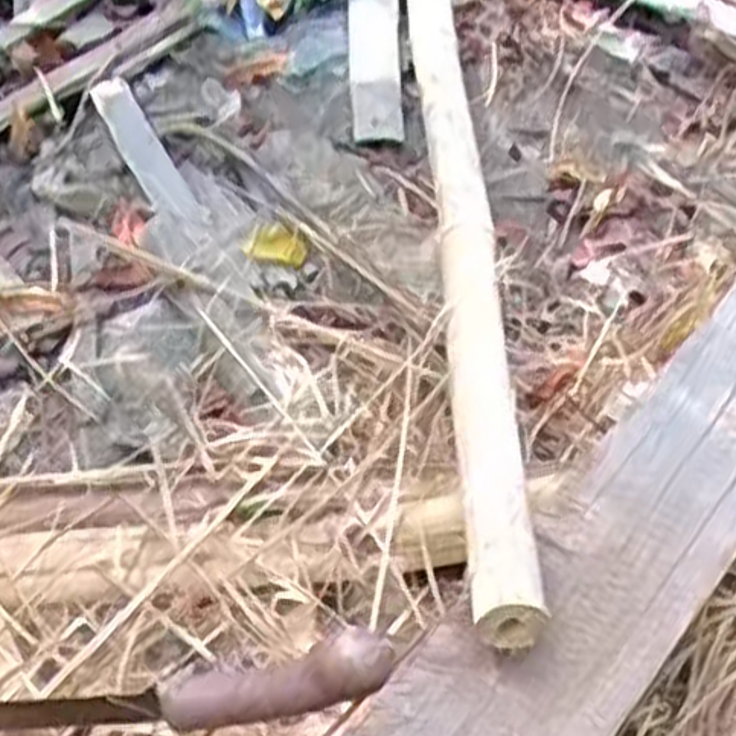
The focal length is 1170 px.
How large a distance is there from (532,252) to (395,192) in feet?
0.421

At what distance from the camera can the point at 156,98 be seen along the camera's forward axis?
1.089 metres

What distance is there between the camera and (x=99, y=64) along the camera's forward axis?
1.103 m

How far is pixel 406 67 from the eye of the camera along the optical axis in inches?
43.17

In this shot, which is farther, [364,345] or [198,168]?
[198,168]

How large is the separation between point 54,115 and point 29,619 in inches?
20.41

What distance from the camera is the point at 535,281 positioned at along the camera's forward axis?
96.5 centimetres

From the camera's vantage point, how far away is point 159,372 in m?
0.874

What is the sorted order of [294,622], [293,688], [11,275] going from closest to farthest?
[293,688]
[294,622]
[11,275]

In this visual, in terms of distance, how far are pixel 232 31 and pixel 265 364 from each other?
429 mm

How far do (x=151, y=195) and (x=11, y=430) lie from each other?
25.1cm

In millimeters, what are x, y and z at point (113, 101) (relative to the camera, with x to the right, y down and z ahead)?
(-234, -244, 1074)

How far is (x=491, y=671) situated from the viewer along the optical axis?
0.595 meters

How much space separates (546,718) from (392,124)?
62.0 cm

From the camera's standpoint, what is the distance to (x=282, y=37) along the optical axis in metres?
1.136

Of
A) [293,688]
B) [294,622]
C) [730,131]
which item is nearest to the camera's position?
[293,688]

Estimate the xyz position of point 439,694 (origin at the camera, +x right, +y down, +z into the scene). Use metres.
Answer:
(0.035, 0.162, 0.578)

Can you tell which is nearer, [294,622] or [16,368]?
[294,622]

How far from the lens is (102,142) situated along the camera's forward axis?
1.044 m

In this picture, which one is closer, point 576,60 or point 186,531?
point 186,531

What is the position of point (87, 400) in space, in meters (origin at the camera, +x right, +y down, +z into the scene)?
(-0.208, 0.024, 0.861)

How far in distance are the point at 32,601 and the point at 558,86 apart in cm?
69.1

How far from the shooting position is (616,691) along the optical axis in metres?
0.597
